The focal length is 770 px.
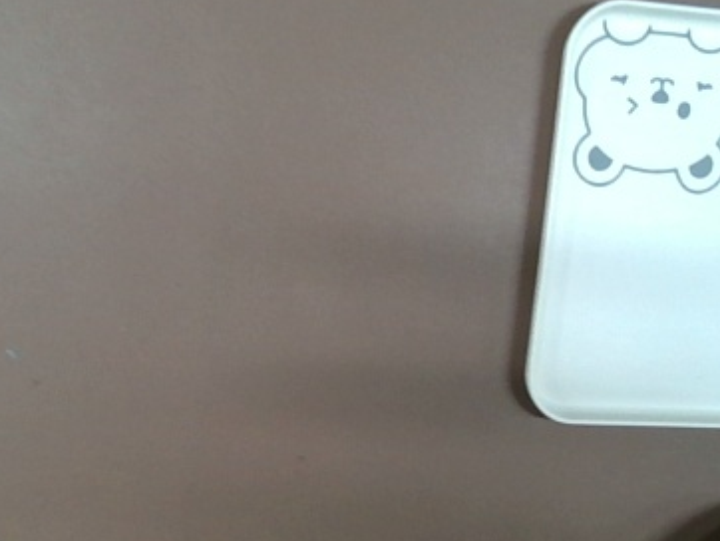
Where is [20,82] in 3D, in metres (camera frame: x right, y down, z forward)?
(-0.196, -0.109, 0.433)

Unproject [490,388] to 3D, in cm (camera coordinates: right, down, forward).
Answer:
(8.4, 7.8, 51.5)

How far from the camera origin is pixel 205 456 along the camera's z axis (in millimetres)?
481

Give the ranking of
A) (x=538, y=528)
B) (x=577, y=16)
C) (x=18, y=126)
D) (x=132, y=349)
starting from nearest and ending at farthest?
(x=18, y=126), (x=132, y=349), (x=577, y=16), (x=538, y=528)

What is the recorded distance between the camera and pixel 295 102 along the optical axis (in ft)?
1.532

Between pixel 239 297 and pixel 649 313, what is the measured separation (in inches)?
10.65

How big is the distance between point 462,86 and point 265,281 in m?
0.170

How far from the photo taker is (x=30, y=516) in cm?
46.2

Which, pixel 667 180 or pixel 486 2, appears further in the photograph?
pixel 667 180

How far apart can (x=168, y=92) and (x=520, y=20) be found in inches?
8.62

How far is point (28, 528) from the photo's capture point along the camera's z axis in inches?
18.23

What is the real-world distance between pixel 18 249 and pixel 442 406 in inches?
11.18

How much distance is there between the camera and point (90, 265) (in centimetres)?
45.3

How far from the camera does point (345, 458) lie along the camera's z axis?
500 millimetres

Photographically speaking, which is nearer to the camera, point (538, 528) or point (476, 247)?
point (476, 247)

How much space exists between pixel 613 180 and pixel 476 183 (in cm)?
9.0

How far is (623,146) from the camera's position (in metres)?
0.510

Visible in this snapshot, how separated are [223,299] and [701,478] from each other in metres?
0.355

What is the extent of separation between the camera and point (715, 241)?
53.2 centimetres

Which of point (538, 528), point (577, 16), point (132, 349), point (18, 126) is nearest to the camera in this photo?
point (18, 126)

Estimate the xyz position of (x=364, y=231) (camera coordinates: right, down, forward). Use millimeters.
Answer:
(2, -24, 485)

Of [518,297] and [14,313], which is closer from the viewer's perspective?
[14,313]

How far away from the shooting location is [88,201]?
448 millimetres
